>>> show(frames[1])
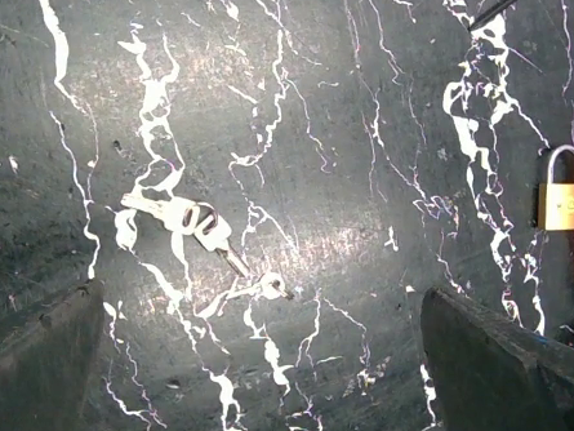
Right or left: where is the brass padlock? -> right
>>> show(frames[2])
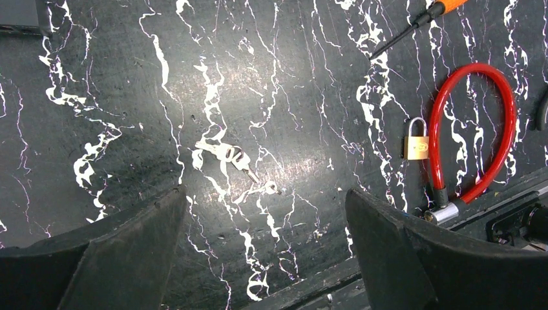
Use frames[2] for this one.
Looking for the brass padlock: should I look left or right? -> right
